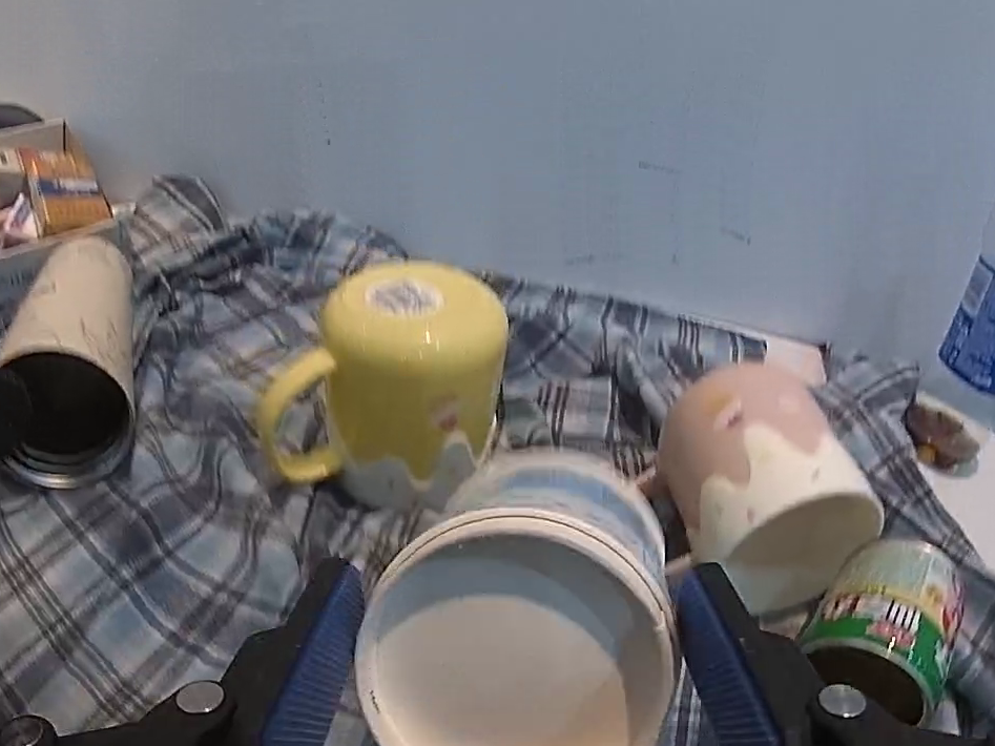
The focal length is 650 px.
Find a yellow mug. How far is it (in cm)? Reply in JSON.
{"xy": [401, 377], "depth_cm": 25.5}
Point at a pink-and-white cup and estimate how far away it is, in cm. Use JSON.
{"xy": [769, 482], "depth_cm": 23.3}
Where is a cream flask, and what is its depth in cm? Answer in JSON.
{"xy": [76, 377], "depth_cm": 28.1}
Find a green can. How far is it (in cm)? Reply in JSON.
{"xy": [895, 629], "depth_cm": 19.0}
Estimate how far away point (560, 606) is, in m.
0.108
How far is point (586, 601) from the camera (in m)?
0.108
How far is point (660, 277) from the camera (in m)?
0.490
